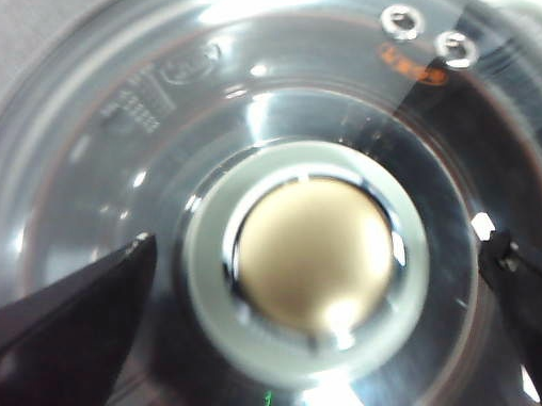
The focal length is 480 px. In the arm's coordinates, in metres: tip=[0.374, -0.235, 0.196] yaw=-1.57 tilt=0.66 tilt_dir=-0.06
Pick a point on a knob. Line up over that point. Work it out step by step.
Knob: pixel (312, 256)
Spot straight below the gripper: (321, 248)
Gap right in the image ≈ -0.002 m
Gap up in the image ≈ -0.003 m
Image right, in the arm's axes = (cos(yaw), sin(yaw)) = (cos(-1.57), sin(-1.57)) = (0.001, -1.000)
Image up, in the arm's axes = (-sin(yaw), cos(yaw)) = (1.000, 0.001)
Move = gap right × image right + gap up × image up = -0.002 × (0.001, -1.000) + (-0.003) × (1.000, 0.001) = (-0.003, 0.002) m
Goal = tip + move = (0.374, -0.235) + (-0.003, 0.002) = (0.371, -0.233) m
Length of the move = √((-0.003)² + 0.002²) = 0.004 m
Lined up before moving (within 0.02 m)? 0.004 < 0.02, so yes
